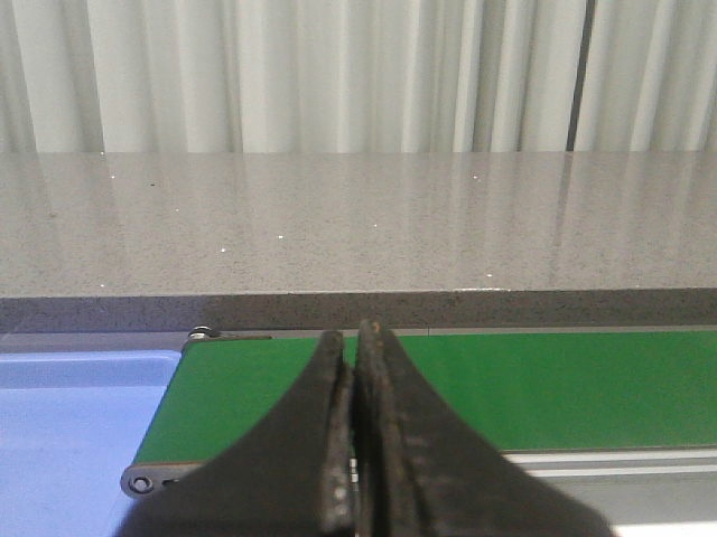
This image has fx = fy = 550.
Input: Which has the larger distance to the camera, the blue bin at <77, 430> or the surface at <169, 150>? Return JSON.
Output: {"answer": "surface at <169, 150>"}
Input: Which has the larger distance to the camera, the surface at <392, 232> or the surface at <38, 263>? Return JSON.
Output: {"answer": "surface at <392, 232>"}
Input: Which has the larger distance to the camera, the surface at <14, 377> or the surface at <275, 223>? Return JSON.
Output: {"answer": "surface at <275, 223>"}
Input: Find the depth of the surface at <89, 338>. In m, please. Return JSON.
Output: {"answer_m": 0.552}
